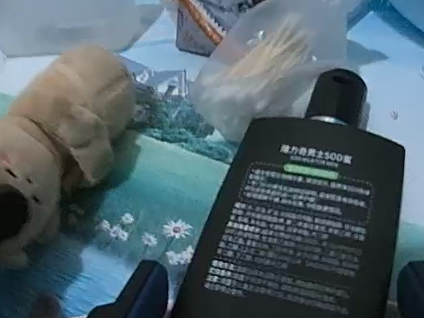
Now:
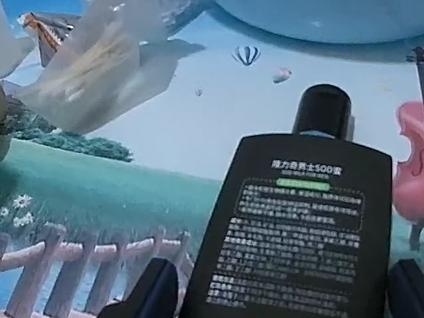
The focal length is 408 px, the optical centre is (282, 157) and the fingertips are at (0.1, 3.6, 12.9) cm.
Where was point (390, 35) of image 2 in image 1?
out of view
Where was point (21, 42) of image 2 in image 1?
[141, 10]
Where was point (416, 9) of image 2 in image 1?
out of view
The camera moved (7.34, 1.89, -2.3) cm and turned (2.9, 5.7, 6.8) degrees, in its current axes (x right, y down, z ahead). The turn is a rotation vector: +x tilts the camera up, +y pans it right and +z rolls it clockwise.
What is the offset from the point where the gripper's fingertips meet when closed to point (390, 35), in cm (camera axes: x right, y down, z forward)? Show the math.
Same point in image 1: out of view, so can't triangulate
Depth ≈ 20.8 cm
Right of the camera ≈ 5.8 cm
Down from the camera ≈ -6.6 cm
Offset = (right, down, depth) - fingertips = (5.8, -6.6, 20.8) - (0.1, 3.6, 12.9) = (5.7, -10.2, 7.9) cm
Between the fingers? no
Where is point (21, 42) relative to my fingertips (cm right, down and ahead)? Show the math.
Same point in image 1: (141, 10)
Lens distortion: too large to triangulate
Depth ≈ 24.7 cm
Right of the camera ≈ -19.3 cm
Down from the camera ≈ -8.5 cm
Offset = (right, down, depth) - fingertips = (-19.3, -8.5, 24.7) - (0.1, 3.6, 12.9) = (-19.4, -12.1, 11.8) cm
Between the fingers? no
